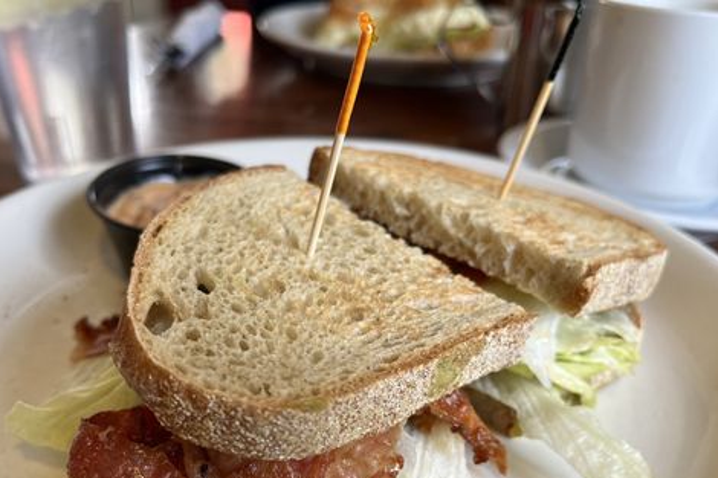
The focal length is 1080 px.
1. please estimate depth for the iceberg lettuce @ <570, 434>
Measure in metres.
0.312 m
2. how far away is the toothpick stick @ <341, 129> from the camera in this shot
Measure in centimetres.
29.0 cm
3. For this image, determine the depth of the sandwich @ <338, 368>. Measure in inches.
10.9 in
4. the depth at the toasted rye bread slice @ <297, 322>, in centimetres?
29.4 cm
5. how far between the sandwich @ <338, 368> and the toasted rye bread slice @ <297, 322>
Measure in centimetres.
2.3 cm
